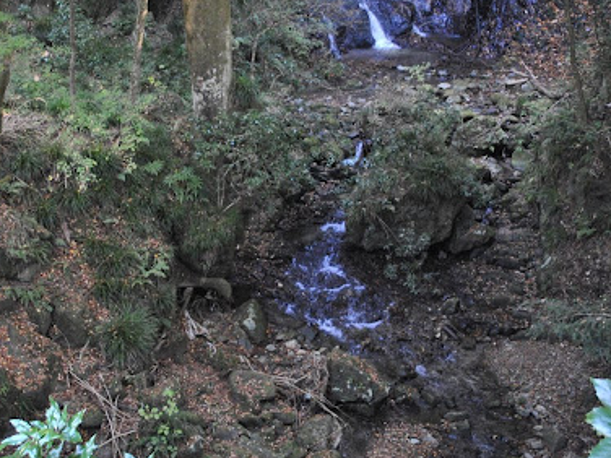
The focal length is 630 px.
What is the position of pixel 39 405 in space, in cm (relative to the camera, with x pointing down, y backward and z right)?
(147, -512, -222)

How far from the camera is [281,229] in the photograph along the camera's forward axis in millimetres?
9609

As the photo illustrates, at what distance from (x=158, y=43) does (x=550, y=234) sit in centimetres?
664

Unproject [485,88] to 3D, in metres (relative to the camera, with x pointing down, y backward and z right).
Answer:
(-2.79, -12.64, 3.53)

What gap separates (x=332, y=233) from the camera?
948 cm

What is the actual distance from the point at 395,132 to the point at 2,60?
546 cm

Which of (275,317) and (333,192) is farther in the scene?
(333,192)

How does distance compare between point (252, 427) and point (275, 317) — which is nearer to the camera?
point (252, 427)

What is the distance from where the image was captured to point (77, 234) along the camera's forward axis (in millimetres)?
6254

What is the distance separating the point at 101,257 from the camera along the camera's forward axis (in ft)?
20.4

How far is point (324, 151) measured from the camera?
9812 millimetres

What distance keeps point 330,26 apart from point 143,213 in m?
5.34

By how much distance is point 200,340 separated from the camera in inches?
271

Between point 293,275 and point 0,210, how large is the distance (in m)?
4.13

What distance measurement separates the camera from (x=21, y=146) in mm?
6011

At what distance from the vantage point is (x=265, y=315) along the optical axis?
7.83m

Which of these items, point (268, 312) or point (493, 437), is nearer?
point (493, 437)

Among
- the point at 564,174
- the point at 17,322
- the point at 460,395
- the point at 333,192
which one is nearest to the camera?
the point at 17,322

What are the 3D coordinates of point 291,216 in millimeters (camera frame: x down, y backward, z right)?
(-194, -9866, -230)

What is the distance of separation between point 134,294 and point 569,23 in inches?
237

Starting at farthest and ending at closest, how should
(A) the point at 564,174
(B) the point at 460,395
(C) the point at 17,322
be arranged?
(A) the point at 564,174
(B) the point at 460,395
(C) the point at 17,322

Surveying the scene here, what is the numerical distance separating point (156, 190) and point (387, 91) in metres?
5.81

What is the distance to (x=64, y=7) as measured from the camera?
32.6ft
